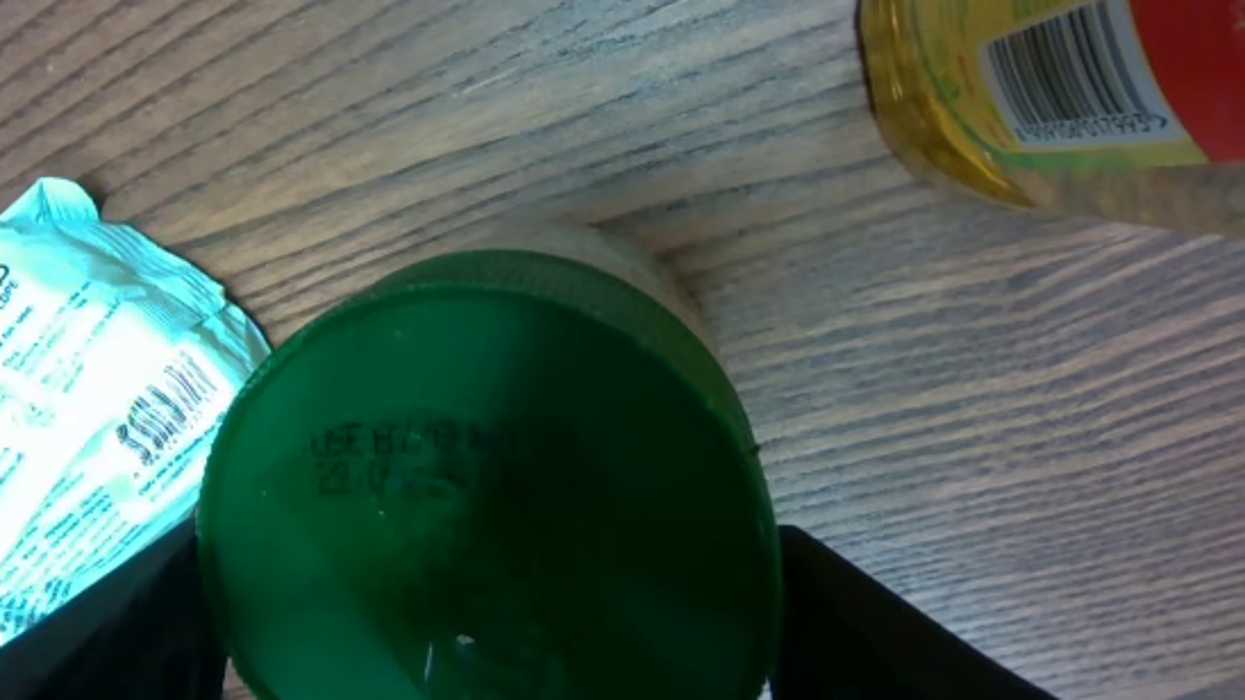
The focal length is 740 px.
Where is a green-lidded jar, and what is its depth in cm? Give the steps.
Location: (487, 535)
Opposite edges: (207, 465), (757, 465)
Span in pixels = 757 - 207 = 550 px
True span ≈ 5.9 cm
Depth = focal length × true span / span in pixels = 740 × 5.9 / 550 = 7.9 cm
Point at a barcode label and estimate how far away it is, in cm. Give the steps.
Location: (1068, 73)
Opposite edges: (1049, 19), (1100, 143)
Span in pixels = √((1100 - 1049)² + (143 - 19)²) = 134 px
True span ≈ 1.5 cm
Depth = focal length × true span / span in pixels = 740 × 1.5 / 134 = 8.3 cm
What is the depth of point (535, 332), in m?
0.07
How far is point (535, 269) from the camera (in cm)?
8.4
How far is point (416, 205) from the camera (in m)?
0.16
